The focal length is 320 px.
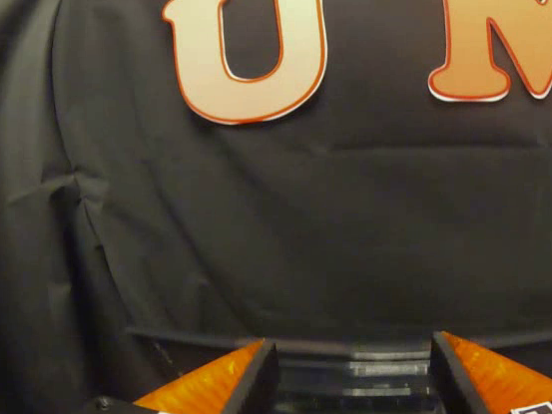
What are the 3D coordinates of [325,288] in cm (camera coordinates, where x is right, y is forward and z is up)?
(9.6, 62.8, -19.0)

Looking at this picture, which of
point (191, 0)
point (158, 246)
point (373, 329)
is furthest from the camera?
point (158, 246)

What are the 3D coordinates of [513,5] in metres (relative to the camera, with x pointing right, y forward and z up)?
(0.326, 0.283, 0.358)

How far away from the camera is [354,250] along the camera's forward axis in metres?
0.566

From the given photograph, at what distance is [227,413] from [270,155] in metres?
0.494

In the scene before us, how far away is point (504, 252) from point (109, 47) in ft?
3.128

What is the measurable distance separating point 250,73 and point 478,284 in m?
0.601

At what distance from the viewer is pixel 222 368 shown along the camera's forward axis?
0.394 ft

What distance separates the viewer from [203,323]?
814 mm

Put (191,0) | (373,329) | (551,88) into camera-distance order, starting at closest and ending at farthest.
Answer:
1. (551,88)
2. (191,0)
3. (373,329)

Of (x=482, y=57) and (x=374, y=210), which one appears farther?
(x=374, y=210)

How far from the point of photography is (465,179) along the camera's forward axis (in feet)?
1.438

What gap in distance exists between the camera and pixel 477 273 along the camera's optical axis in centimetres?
49.3

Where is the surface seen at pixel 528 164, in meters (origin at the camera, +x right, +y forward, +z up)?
(0.390, 0.386, 0.080)

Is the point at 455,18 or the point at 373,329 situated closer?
the point at 455,18

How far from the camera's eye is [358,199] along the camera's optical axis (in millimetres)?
520

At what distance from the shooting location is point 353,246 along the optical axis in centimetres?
56.2

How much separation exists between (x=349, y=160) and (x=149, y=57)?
47.4 cm

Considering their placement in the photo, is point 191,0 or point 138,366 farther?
point 138,366

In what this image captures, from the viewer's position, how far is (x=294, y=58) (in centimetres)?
45.2

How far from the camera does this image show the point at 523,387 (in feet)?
0.221

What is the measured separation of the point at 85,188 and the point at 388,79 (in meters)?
0.661

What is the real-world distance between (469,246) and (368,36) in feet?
1.431
